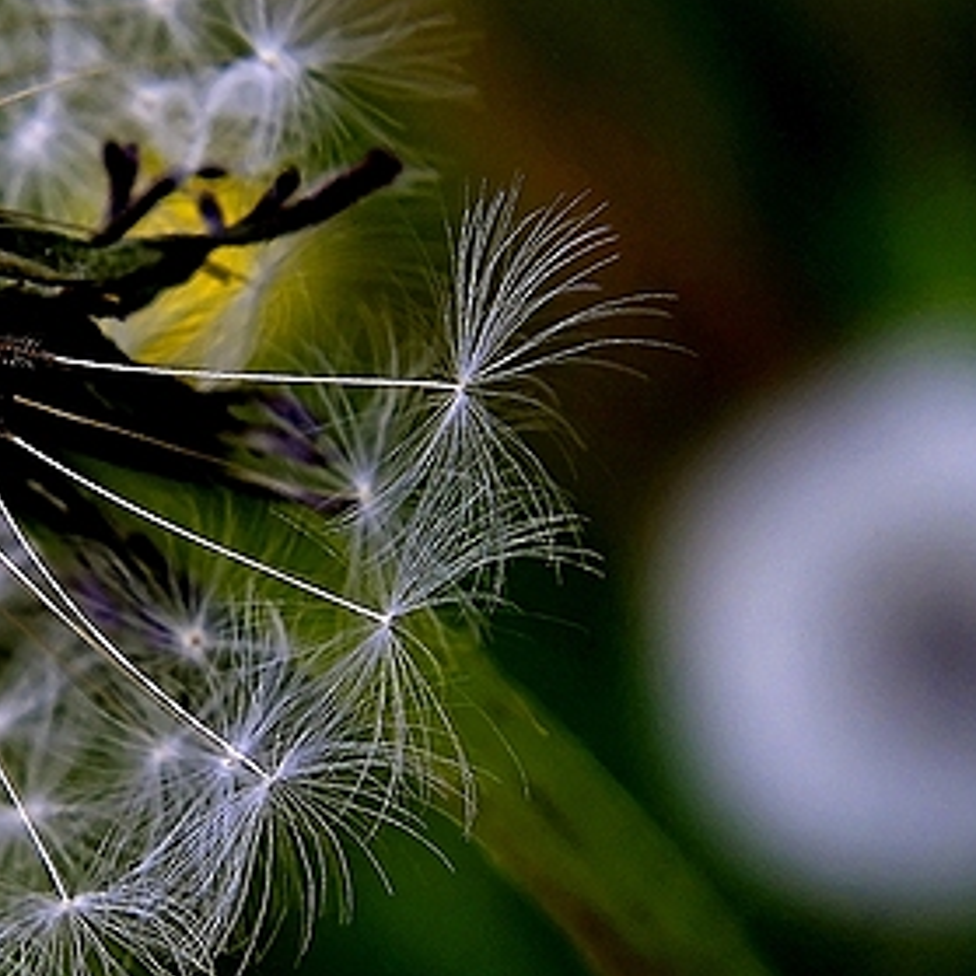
Which is at less depth: the point at x=953, y=519 or the point at x=596, y=837? -> the point at x=596, y=837
Tell me the distance between the camera and the blurred dandelion in background at x=893, y=631. [millimeters] -> approximately 160 mm
i need the depth for the point at x=799, y=823
[millimeters] -> approximately 164 mm
the depth at the point at x=85, y=92, in millimeters? -> approximately 159 mm
